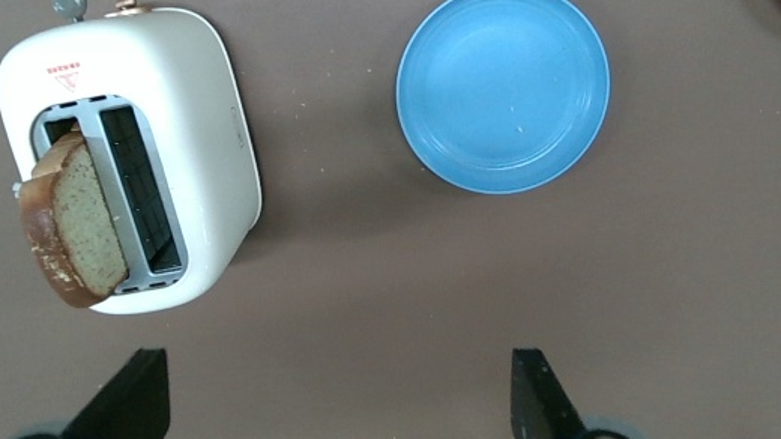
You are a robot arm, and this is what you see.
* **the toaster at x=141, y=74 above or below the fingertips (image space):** Above
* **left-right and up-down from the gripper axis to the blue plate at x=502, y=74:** Right 12.6cm / up 9.0cm
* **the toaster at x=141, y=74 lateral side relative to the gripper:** Left
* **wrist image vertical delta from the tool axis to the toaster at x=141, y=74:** Up 8.6cm
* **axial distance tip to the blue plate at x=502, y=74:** 39.6cm
